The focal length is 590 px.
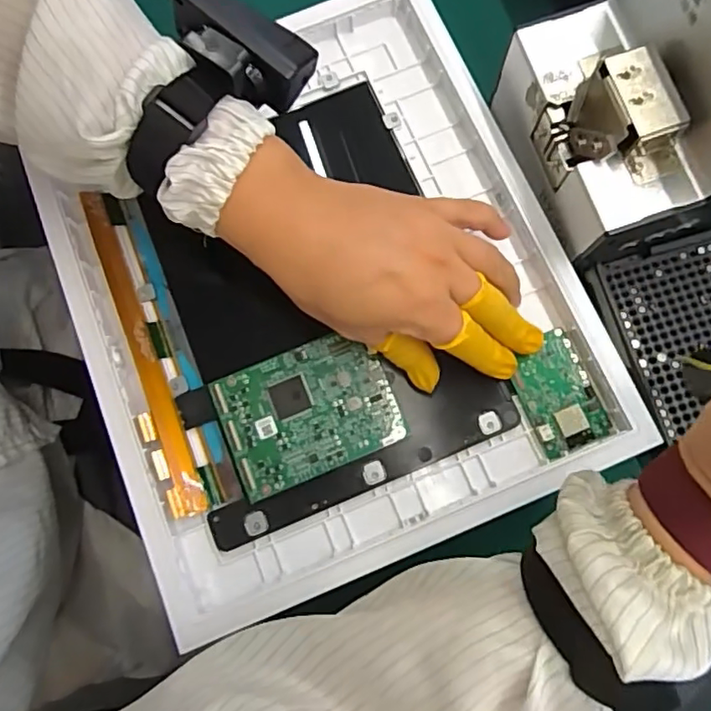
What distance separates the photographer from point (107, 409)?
1.063ft

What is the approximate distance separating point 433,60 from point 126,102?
0.659 ft

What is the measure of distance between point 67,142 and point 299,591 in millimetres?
242

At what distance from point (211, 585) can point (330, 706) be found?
99 millimetres

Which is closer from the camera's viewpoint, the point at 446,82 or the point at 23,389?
the point at 446,82

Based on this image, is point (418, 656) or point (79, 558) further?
point (79, 558)

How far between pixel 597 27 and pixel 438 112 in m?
0.10

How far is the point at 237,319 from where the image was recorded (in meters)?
0.45

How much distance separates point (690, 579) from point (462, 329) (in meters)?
0.14

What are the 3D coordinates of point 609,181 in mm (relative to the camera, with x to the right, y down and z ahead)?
(134, -92, 307)

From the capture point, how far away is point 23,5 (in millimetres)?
238

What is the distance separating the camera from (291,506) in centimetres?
32.5

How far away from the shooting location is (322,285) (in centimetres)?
27.8

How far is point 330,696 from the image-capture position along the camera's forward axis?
257 millimetres

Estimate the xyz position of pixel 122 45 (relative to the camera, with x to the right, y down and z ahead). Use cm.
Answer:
(-10.1, -13.4, 24.5)

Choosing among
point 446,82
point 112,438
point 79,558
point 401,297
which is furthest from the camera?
point 79,558

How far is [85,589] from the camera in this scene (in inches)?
19.54

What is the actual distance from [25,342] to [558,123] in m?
0.48

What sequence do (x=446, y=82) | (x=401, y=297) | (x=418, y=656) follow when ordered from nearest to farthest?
(x=418, y=656) → (x=401, y=297) → (x=446, y=82)

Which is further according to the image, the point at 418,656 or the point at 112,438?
the point at 112,438

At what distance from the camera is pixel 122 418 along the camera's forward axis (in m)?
0.33

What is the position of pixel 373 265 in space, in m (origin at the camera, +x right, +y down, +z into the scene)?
(0.009, -0.042, 0.271)

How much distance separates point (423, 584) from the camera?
0.27m
